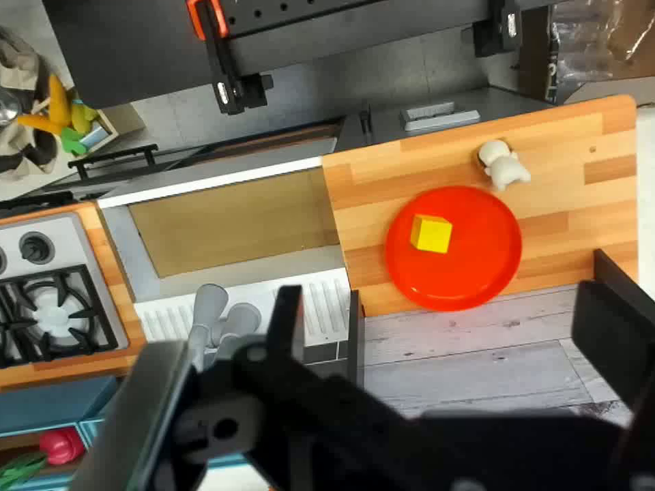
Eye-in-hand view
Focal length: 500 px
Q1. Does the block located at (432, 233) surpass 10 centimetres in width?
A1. nope

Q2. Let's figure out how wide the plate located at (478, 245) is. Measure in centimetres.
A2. approx. 18.7 centimetres

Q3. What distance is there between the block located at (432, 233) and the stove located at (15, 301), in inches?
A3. approx. 24.8 inches

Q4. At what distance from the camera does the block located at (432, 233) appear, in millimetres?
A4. approx. 670 millimetres

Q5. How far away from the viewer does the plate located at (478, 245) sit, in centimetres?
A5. approx. 69.7 centimetres

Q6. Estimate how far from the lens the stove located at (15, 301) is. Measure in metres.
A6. approx. 0.754 metres

